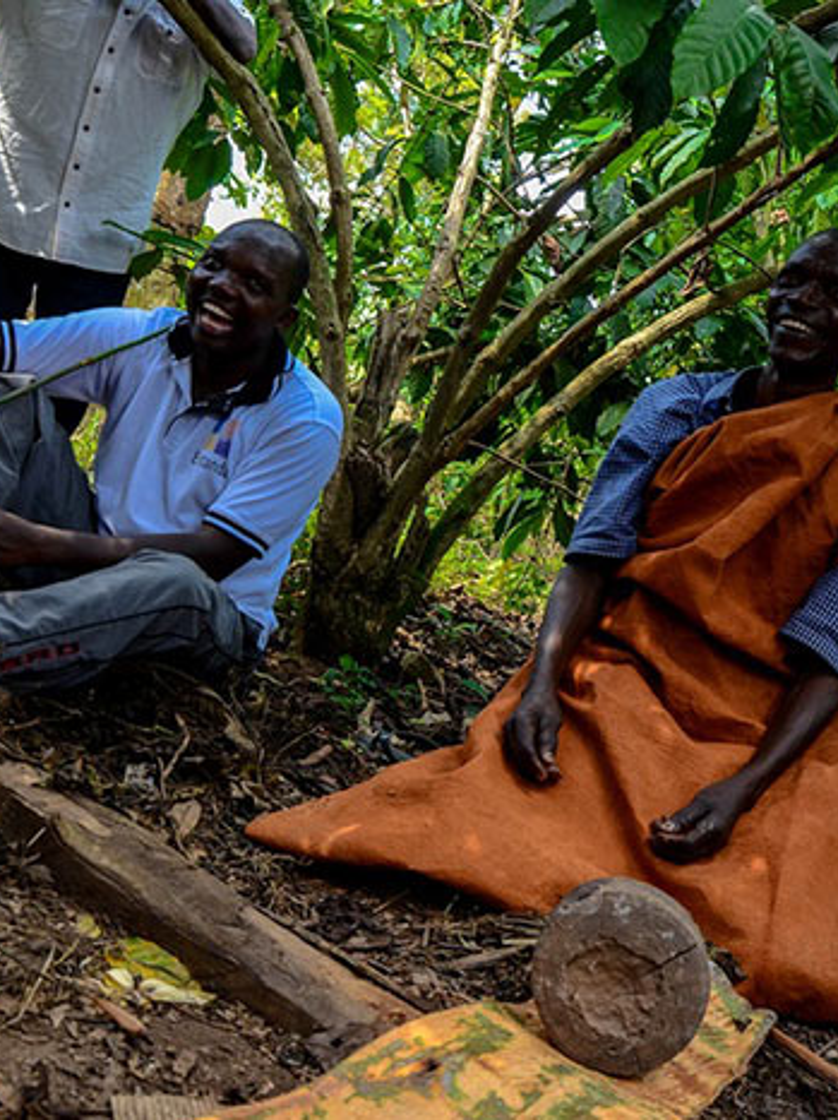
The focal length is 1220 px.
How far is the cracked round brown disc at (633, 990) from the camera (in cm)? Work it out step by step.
Edge pixels: (623, 878), (623, 1080)
True span ≈ 27.8 cm
Span in the image = 1080 - 878 = 202 px
Depth = focal length · true span / span in the image = 1220 · 27.8 / 202 = 167.9 cm
